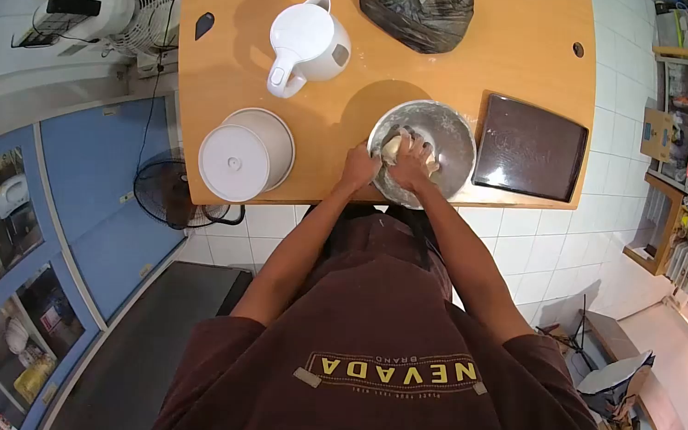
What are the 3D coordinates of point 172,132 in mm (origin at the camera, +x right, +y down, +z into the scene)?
(-934, -441, 1292)

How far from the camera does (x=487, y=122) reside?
608mm

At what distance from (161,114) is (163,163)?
0.39m

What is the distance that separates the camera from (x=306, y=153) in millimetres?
664

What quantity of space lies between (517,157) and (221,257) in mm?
1718

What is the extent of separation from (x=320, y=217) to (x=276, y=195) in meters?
0.25

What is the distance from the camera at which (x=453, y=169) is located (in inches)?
24.97

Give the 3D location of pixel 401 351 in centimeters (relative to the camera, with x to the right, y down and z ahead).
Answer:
(5.6, 13.6, 25.6)

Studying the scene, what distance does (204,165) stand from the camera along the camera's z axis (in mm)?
555

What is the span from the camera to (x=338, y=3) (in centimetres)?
51.7

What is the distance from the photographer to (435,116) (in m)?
0.60

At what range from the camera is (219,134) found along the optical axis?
53.8 cm

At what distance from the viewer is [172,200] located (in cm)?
120.0

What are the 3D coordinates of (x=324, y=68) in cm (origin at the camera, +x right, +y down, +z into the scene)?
(-4.2, -30.1, 52.8)

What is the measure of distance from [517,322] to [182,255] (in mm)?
1714

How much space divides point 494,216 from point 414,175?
3.775 ft

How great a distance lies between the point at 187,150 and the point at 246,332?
22.32 inches

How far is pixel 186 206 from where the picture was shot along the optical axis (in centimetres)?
124.9
